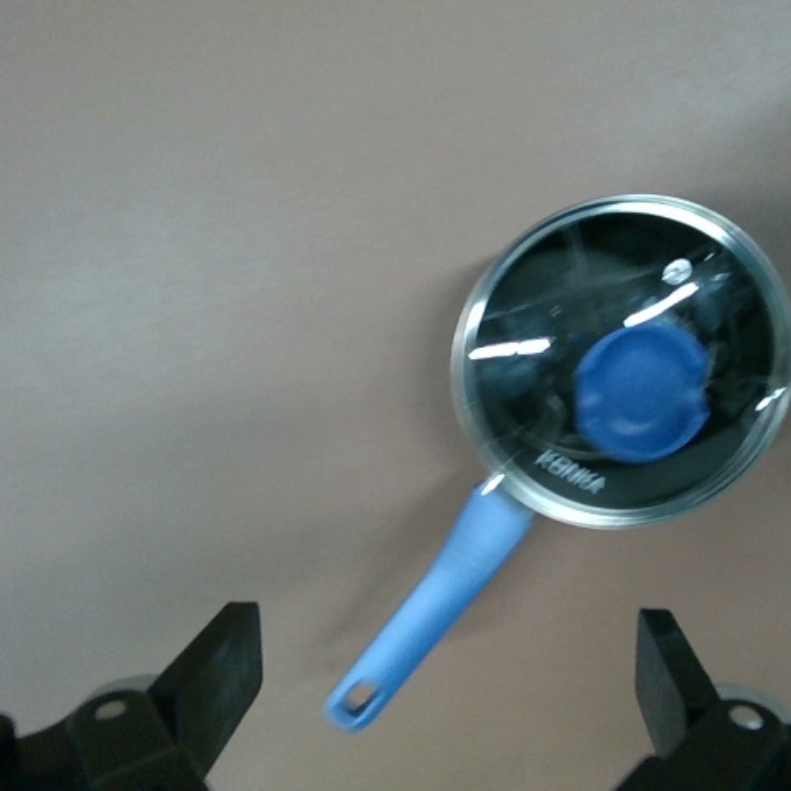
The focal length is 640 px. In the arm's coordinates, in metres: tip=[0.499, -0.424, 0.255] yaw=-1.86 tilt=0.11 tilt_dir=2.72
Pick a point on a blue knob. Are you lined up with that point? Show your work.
Blue knob: pixel (640, 378)
Where the gripper would land: (475, 453)
Error right in the image ~ 0.076 m
Error up in the image ~ 0.047 m
Image right, in the arm's axes = (cos(yaw), sin(yaw)) = (cos(-1.86), sin(-1.86)) = (-0.285, -0.958)
Image up, in the arm's axes = (-sin(yaw), cos(yaw)) = (0.958, -0.285)
Move = error right * image right + error up * image up = 0.076 * (-0.285, -0.958) + 0.047 * (0.958, -0.285) = (0.023, -0.086) m
Target = tip + move = (0.499, -0.424) + (0.023, -0.086) = (0.522, -0.510) m
Length of the move = sqrt(0.023**2 + (-0.086)**2) = 0.089 m
Lined up (within 0.02 m)? 0.089 >= 0.02, so no
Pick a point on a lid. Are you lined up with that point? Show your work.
Lid: pixel (625, 350)
Where the gripper would land: (475, 453)
Error right in the image ~ 0.069 m
Error up in the image ~ 0.059 m
Image right, in the arm's axes = (cos(yaw), sin(yaw)) = (cos(-1.86), sin(-1.86)) = (-0.285, -0.958)
Image up, in the arm's axes = (-sin(yaw), cos(yaw)) = (0.958, -0.285)
Move = error right * image right + error up * image up = 0.069 * (-0.285, -0.958) + 0.059 * (0.958, -0.285) = (0.037, -0.083) m
Target = tip + move = (0.499, -0.424) + (0.037, -0.083) = (0.536, -0.507) m
Length of the move = sqrt(0.037**2 + (-0.083)**2) = 0.091 m
Lined up (within 0.02 m)? 0.091 >= 0.02, so no
